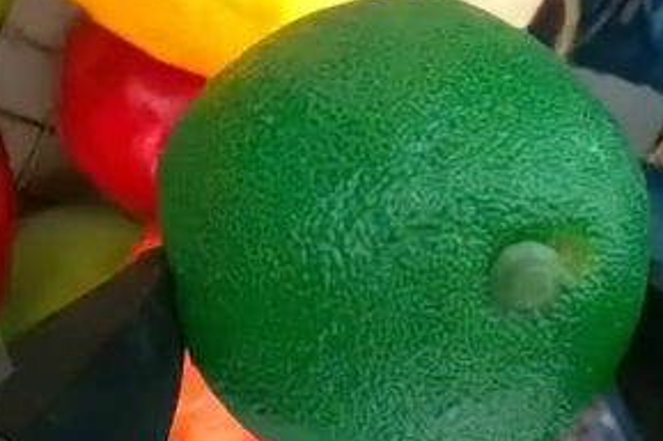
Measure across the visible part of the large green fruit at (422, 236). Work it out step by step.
Real size ≈ 5.8 cm
Opposite edges: (178, 298), (643, 181)
Size in the image = √((643 − 178)² + (298 − 181)²) = 479 px
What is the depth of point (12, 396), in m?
0.063
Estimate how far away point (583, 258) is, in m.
0.081
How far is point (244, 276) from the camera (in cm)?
8.5
